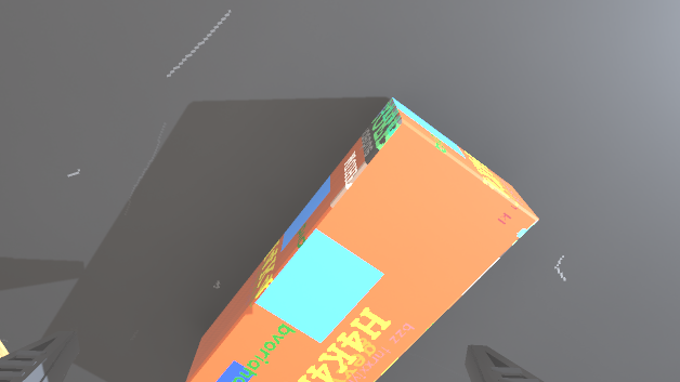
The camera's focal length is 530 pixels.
What vertical correction in the tool frame aligns the tool tip with the surface at (162,50)? Round it.
Up by 7 cm
What's the left-right separation from the fingertips to the surface at (12,60)? Round it.
Left by 9 cm
Is the box near (357,278) less than 8 cm away from the gripper tips or not? Write 1 for yes and 0 for no.
1
Does the end effector have to travel left to line up with the surface at (162,50)? Write 1 for yes and 0 for no.
1
Determine the vertical component, in the gripper camera image, of the surface at (12,60)'s offset from the gripper's pointing line. Round it.
Up by 7 cm
Quick check: fingertips to the surface at (162,50), along the approach axis, how far? Round it.
Roughly 6 cm
